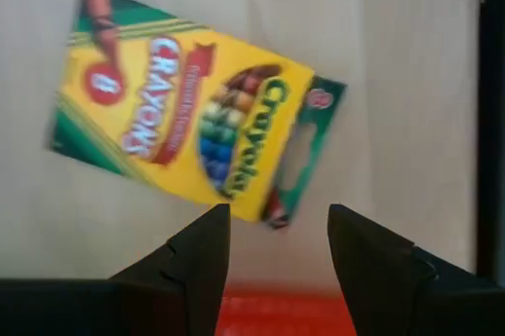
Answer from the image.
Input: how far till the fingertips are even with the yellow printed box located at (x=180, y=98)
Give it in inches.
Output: About 1.4 inches, forward only.
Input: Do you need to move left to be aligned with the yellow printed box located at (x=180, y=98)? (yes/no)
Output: yes
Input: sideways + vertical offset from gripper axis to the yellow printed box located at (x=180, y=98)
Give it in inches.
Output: It's 1.5 inches to the left and 1.4 inches up in the gripper's frame.
